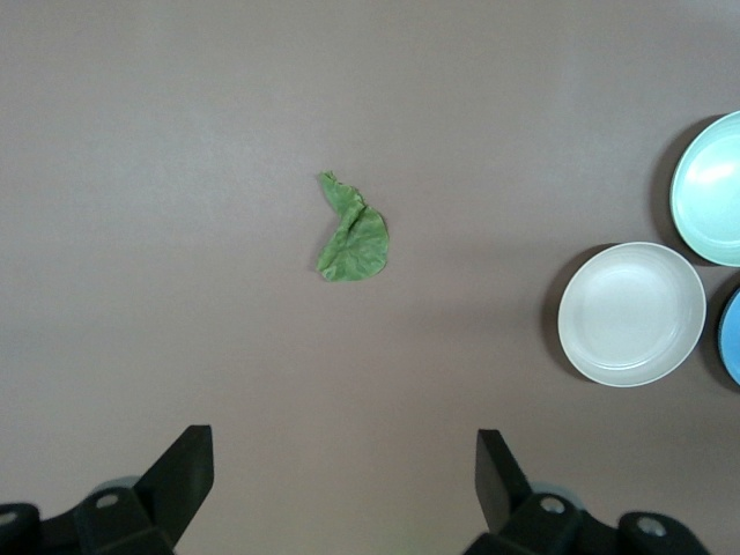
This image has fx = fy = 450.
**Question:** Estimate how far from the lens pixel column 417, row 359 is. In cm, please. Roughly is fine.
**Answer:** About 62 centimeters

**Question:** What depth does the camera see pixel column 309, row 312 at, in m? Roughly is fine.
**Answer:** About 0.61 meters

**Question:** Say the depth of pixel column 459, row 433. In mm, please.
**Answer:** About 639 millimeters

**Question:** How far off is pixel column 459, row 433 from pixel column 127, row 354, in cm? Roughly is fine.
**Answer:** About 48 centimeters

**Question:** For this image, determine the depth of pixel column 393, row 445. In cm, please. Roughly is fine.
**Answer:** About 64 centimeters

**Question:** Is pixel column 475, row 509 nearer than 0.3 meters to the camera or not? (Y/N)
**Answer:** N

